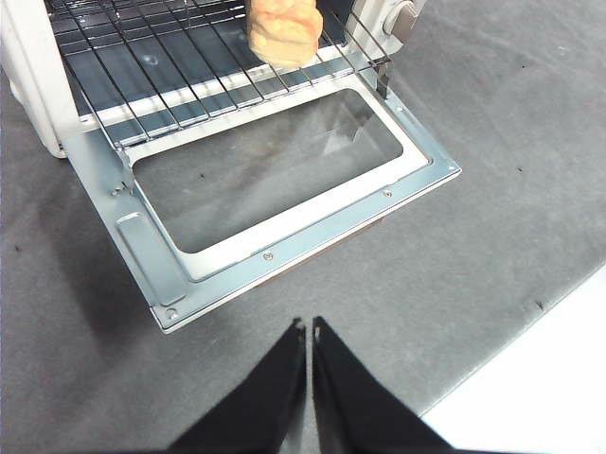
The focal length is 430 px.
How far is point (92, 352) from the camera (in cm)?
28.9
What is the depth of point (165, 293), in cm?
27.6
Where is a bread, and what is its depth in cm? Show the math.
Position in the image: (285, 27)
Edges: (248, 34), (319, 34)
Span in pixels = 319 − 248 = 71 px
Actual span ≈ 5.4 cm
Depth = focal length × actual span ÷ span in pixels = 430 × 5.4 ÷ 71 = 32.7 cm
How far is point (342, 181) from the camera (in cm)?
41.3
